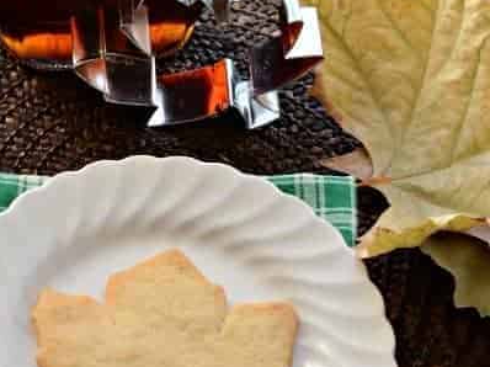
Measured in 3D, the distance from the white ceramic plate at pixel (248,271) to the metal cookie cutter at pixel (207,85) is 9.9 centimeters.
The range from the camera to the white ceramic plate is 73.2 centimeters.
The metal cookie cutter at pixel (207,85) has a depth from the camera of 79.2 centimeters.
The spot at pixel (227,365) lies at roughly 68.9 centimeters from the camera.
